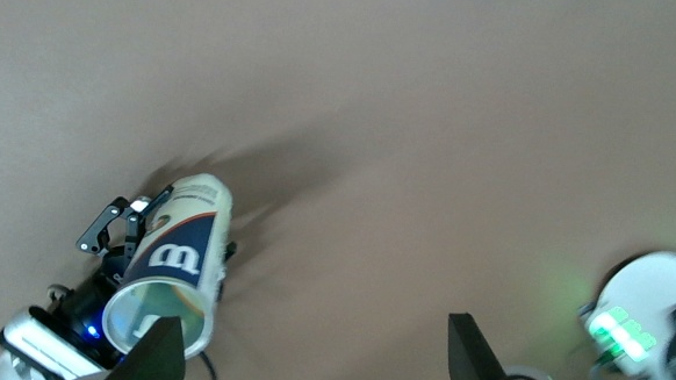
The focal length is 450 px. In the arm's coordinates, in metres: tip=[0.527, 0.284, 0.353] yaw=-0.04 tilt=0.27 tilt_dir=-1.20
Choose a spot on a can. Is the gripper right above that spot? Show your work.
Can: at (174, 273)
Where the gripper would land: (297, 99)
Gap right in the picture ≈ -0.097 m
Gap up in the picture ≈ -0.082 m
Picture right, in the arm's axes = (cos(yaw), sin(yaw)) = (cos(-0.04), sin(-0.04)) = (0.999, -0.040)
Picture up, in the arm's axes = (-sin(yaw), cos(yaw)) = (0.040, 0.999)
Move = gap right × picture right + gap up × picture up = -0.097 × (0.999, -0.040) + (-0.082) × (0.040, 0.999) = (-0.100, -0.078) m
Target = tip + move = (0.527, 0.284) + (-0.100, -0.078) = (0.427, 0.206) m
Length of the move = √((-0.100)² + (-0.078)²) = 0.127 m
Lined up (within 0.02 m)? 0.127 ≥ 0.02, so no
